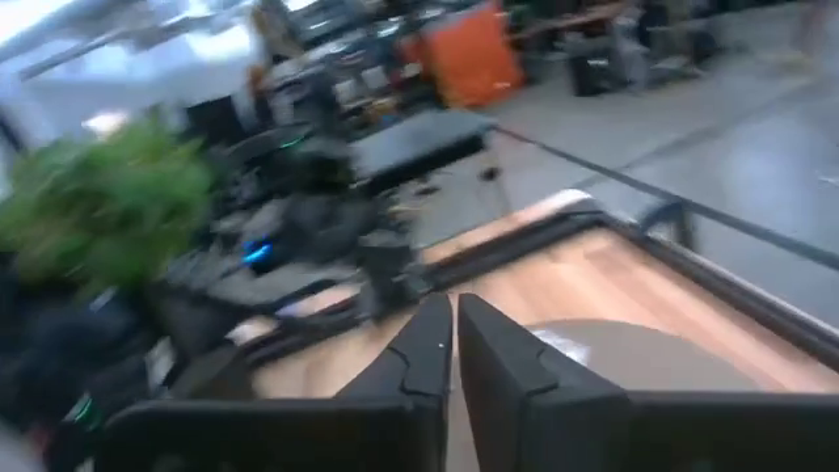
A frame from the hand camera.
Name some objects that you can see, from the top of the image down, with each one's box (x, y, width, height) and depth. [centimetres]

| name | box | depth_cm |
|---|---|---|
| gray table | [353, 109, 141, 85] | 109.7 |
| green leafy plant | [0, 121, 211, 173] | 45.0 |

